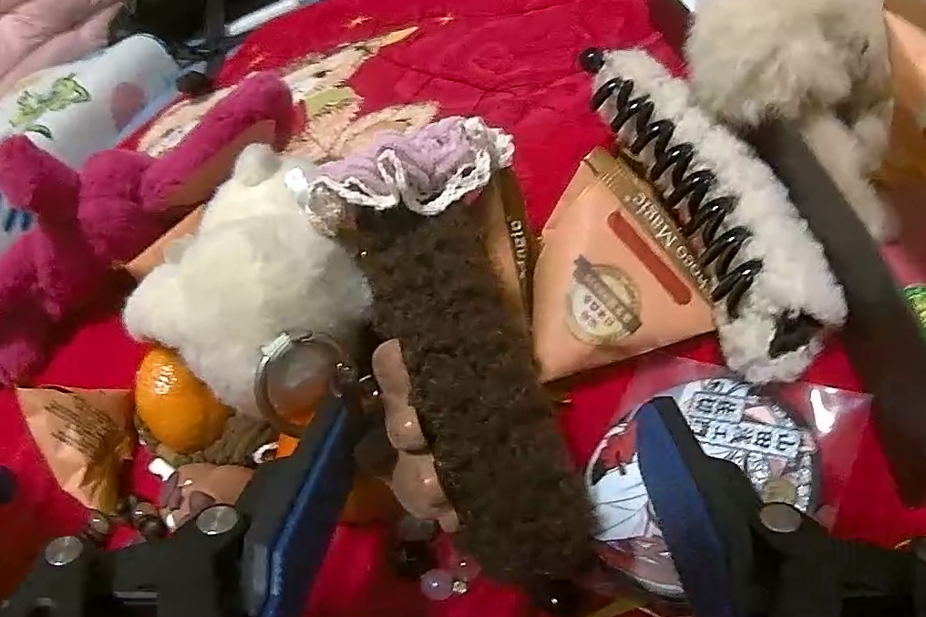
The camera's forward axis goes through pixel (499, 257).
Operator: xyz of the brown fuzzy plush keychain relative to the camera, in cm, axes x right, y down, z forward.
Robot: (0.1, 4.1, 10.6)
